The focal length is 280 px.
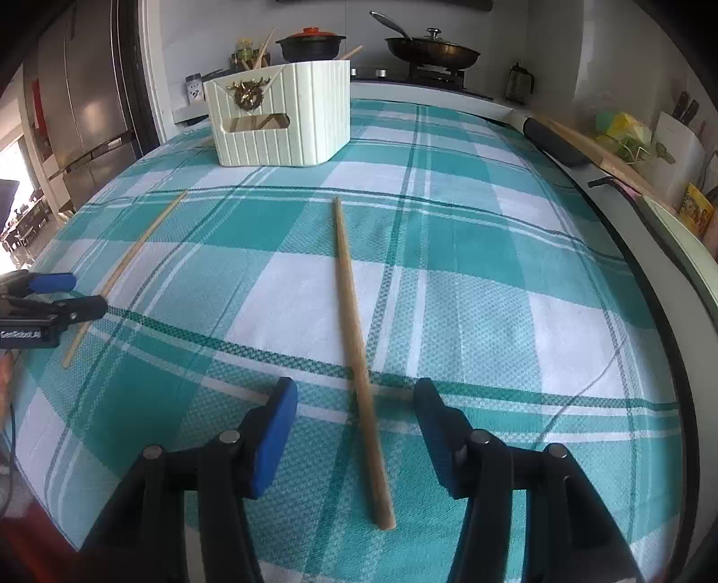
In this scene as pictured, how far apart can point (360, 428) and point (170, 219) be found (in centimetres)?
26.3

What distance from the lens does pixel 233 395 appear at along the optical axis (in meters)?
0.122

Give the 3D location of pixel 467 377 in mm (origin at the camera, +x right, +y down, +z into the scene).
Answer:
(57, 34, 128)

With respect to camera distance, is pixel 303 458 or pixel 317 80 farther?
pixel 317 80

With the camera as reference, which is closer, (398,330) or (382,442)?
(382,442)

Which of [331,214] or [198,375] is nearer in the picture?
[198,375]

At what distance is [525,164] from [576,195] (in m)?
0.098

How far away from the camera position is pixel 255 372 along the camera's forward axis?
5.15 inches

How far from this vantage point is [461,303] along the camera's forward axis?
0.158 meters

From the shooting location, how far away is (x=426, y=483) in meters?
0.097

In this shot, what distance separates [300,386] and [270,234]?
12.5 cm

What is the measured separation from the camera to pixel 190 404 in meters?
0.117

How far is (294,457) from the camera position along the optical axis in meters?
0.106

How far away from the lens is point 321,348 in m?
0.140

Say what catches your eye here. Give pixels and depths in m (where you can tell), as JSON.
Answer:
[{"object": "cream ribbed holder", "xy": [287, 121], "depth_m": 0.239}, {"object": "gold ornament", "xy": [247, 94], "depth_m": 0.213}, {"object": "bench", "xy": [516, 278], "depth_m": 0.171}, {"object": "pan", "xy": [431, 50]}, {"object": "black pot", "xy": [310, 45]}]

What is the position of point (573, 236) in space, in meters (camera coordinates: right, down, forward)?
(0.230, -0.078, 0.214)

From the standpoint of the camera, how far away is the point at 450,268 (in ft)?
0.579

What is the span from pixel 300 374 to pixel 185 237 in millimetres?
170
